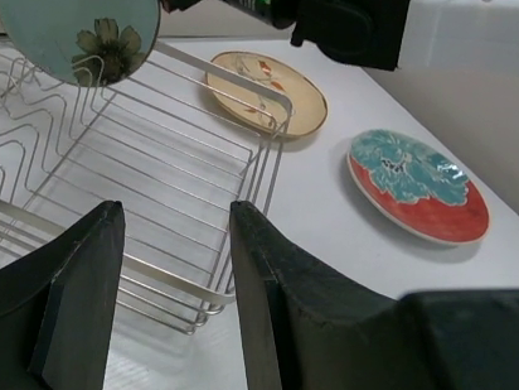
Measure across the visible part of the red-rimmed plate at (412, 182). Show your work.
Real span ≈ 21.1 cm
Edges: (352, 144), (485, 232)
Span in pixels = √((485 − 352)² + (232 − 144)²) = 159 px
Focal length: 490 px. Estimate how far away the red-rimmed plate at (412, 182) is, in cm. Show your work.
Distance from the camera = focal length × real span / span in pixels = 490 × 21.1 / 159 = 65.0 cm
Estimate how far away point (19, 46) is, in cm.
55.3
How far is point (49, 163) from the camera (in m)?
0.549
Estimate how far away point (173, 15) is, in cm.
83.1
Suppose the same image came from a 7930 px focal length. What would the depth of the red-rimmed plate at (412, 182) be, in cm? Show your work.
Distance from the camera = focal length × real span / span in pixels = 7930 × 21.1 / 159 = 1052.3 cm
